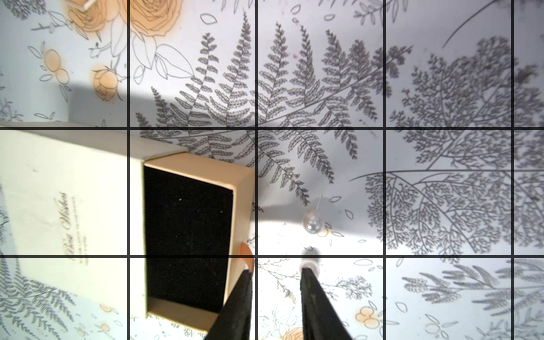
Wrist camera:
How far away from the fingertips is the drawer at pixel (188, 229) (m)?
0.052

